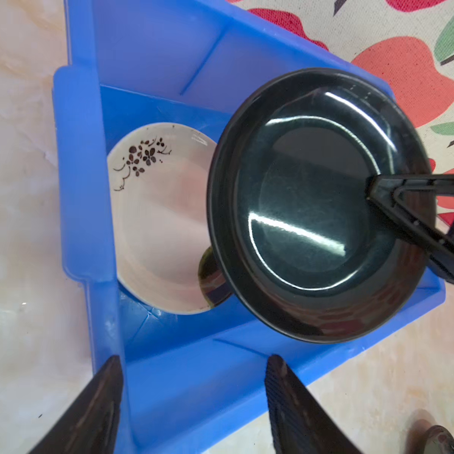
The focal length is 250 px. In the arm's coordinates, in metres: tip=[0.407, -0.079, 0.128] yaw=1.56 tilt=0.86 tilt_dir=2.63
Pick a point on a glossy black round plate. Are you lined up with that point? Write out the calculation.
Glossy black round plate: at (320, 268)
Spot straight below the gripper: (116, 331)
Error right in the picture ≈ 0.106 m
Error up in the picture ≈ 0.040 m
Picture right, in the arm's axes = (cos(yaw), sin(yaw)) = (cos(1.56), sin(1.56)) = (0.011, 1.000)
Picture up, in the arm's axes = (-sin(yaw), cos(yaw)) = (-1.000, 0.011)
Move = error right · picture right + error up · picture up = 0.106 · (0.011, 1.000) + 0.040 · (-1.000, 0.011) = (-0.039, 0.106) m
New position = tip + move = (0.407, -0.079) + (-0.039, 0.106) = (0.368, 0.027) m
Length of the move = √((-0.039)² + 0.106²) = 0.113 m
Lined up (within 0.02 m)? 0.113 ≥ 0.02, so no
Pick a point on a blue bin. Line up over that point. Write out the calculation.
Blue bin: at (168, 60)
Spot straight below the gripper: (116, 331)
Error right in the picture ≈ 0.014 m
Error up in the picture ≈ 0.196 m
Picture right, in the arm's axes = (cos(yaw), sin(yaw)) = (cos(1.56), sin(1.56)) = (0.011, 1.000)
Picture up, in the arm's axes = (-sin(yaw), cos(yaw)) = (-1.000, 0.011)
Move = error right · picture right + error up · picture up = 0.014 · (0.011, 1.000) + 0.196 · (-1.000, 0.011) = (-0.196, 0.016) m
New position = tip + move = (0.407, -0.079) + (-0.196, 0.016) = (0.211, -0.063) m
Length of the move = √((-0.196)² + 0.016²) = 0.197 m
Lined up already (within 0.02 m)? 0.197 ≥ 0.02, so no
